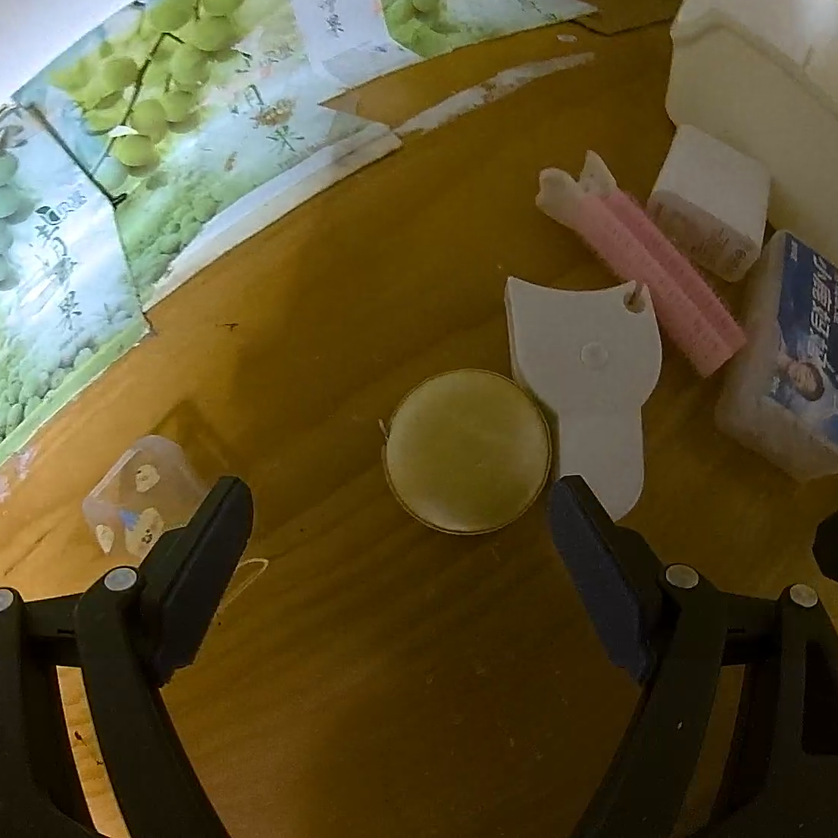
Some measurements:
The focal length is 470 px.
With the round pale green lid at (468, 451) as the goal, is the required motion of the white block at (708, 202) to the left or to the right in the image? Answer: Left.
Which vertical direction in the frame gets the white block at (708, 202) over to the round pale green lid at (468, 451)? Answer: Down.
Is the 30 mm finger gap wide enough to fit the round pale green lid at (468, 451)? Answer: No.
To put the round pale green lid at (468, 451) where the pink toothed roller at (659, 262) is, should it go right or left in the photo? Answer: Right.
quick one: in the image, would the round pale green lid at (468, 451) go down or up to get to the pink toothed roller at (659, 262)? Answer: Up.
